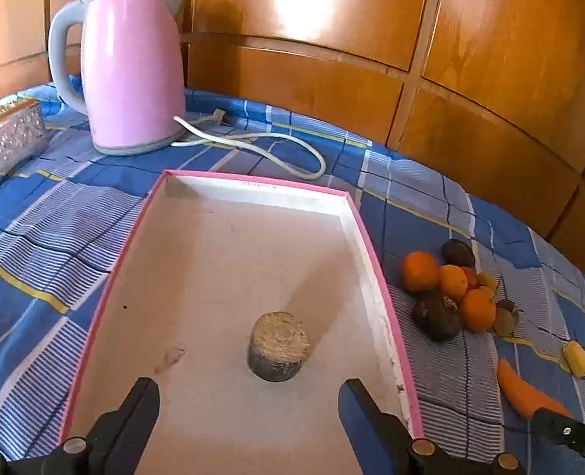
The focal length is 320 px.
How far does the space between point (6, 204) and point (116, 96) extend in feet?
0.645

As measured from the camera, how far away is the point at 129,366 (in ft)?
0.528

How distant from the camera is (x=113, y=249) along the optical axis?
0.239 metres

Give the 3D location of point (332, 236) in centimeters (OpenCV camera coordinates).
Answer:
(3.9, -0.2, 30.5)

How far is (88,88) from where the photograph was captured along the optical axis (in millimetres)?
328

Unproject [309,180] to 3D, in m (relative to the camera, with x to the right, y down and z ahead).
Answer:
(0.022, -0.072, 0.394)

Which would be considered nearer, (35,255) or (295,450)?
(295,450)

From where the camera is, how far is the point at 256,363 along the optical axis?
0.564 feet

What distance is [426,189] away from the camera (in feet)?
1.490

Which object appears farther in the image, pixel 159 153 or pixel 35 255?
pixel 159 153

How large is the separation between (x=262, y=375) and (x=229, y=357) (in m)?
0.026

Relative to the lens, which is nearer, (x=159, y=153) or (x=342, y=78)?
(x=159, y=153)

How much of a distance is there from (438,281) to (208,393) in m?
0.221

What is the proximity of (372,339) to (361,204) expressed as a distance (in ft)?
0.644

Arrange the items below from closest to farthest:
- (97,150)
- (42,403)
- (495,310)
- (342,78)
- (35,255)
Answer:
(42,403)
(35,255)
(495,310)
(97,150)
(342,78)

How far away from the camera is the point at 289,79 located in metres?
0.489

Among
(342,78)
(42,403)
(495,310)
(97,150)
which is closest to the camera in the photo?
(42,403)

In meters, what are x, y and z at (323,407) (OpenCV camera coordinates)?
(0.021, 0.101, 0.170)

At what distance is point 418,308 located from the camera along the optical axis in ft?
0.820

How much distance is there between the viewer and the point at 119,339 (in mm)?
172

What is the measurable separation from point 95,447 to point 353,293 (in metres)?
0.222

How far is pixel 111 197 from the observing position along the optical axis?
0.984ft

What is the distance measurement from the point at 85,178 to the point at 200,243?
0.207m
